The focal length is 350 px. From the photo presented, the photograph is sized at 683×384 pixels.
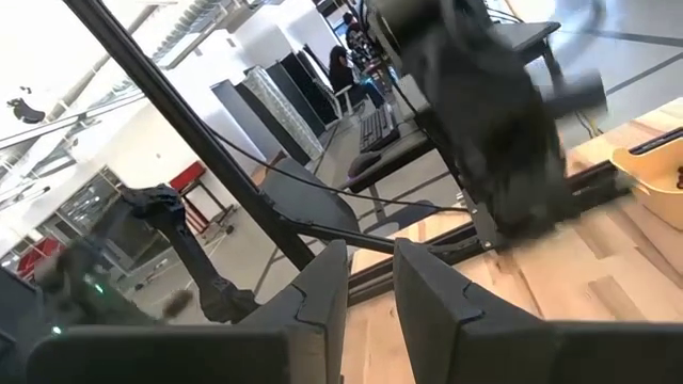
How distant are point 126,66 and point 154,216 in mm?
292

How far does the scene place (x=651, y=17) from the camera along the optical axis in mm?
2759

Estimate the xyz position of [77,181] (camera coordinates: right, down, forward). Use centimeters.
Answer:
(-340.9, -16.8, 447.0)

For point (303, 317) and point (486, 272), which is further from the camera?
point (486, 272)

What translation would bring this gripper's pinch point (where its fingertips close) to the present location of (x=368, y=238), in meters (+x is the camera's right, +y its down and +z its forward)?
(0.045, 0.061, 0.516)

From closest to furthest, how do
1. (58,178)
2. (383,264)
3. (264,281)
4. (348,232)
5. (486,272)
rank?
(486,272)
(348,232)
(383,264)
(264,281)
(58,178)

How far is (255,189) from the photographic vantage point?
0.605 metres

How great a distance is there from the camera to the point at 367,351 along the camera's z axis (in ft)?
1.886

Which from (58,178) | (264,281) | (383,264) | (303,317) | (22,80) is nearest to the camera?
(303,317)

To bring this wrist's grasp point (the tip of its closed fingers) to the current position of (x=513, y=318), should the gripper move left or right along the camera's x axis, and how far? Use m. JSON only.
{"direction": "right", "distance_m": 0.020}

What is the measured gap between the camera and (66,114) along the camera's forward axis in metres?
3.957

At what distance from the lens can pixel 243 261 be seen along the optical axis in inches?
150.42

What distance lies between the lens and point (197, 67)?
4752 mm

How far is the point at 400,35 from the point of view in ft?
0.967

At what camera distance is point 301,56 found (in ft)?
16.843

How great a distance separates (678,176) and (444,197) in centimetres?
198.7

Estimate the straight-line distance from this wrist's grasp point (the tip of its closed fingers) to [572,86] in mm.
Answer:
284

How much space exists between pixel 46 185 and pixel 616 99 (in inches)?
232.89

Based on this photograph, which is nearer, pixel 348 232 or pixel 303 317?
pixel 303 317

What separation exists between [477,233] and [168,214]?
596 mm

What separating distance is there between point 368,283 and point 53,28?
4327 millimetres

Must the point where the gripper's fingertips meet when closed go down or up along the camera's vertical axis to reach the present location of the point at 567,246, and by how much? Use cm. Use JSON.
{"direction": "down", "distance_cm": 5.9}

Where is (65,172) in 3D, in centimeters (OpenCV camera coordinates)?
(-351.5, -29.0, 440.9)

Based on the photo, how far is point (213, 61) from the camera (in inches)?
190.61

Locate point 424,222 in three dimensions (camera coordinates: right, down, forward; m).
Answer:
(0.195, 0.063, 0.782)

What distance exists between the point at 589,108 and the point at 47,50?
4682 mm
